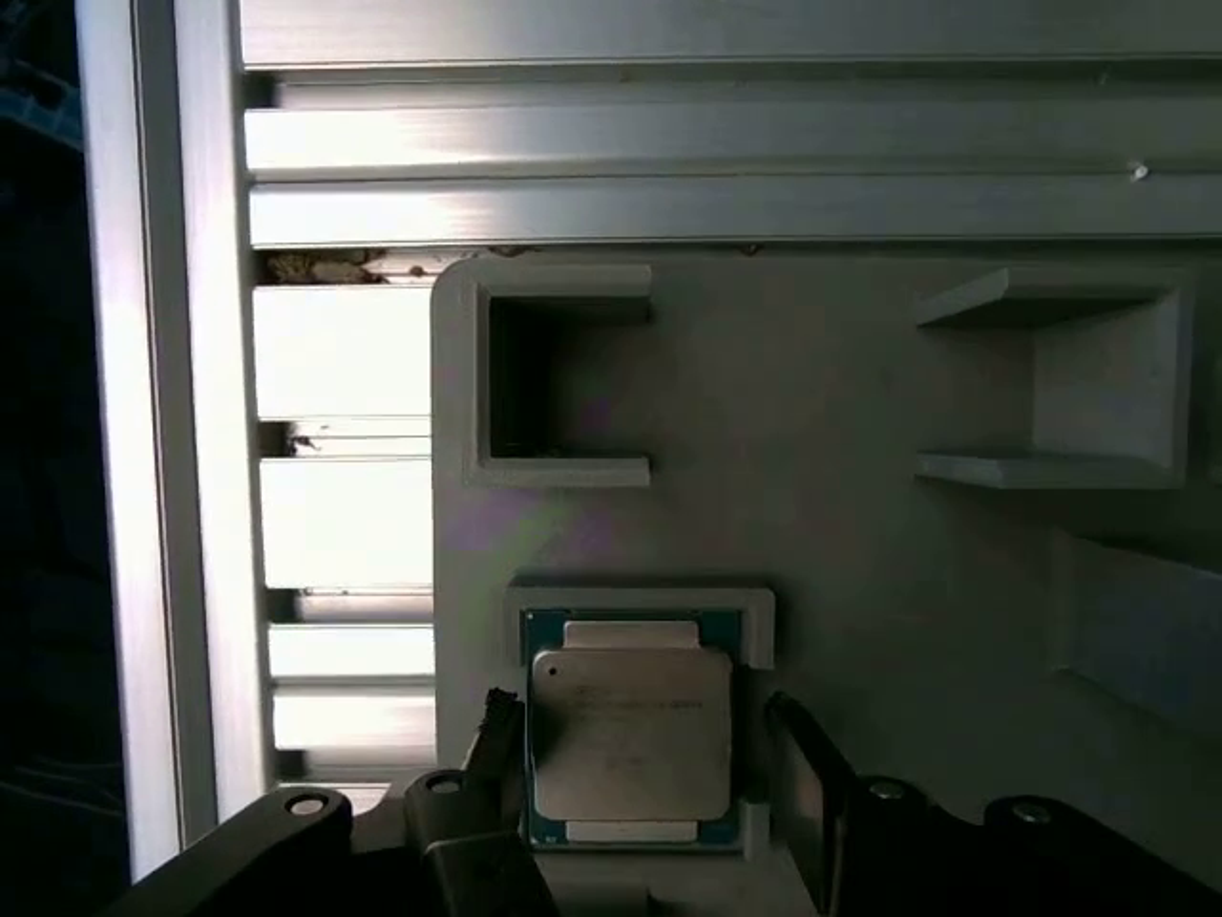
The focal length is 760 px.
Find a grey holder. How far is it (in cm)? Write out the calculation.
Location: (1110, 329)
Endpoints: (1053, 268), (1053, 488)
Size in pixels = 488 - 268 = 220 px
Actual size ≈ 3.8 cm
Depth = focal length × actual size / size in pixels = 760 × 3.8 / 220 = 13.1 cm
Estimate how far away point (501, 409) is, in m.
0.140
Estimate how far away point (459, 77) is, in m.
0.171
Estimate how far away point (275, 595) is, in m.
0.183
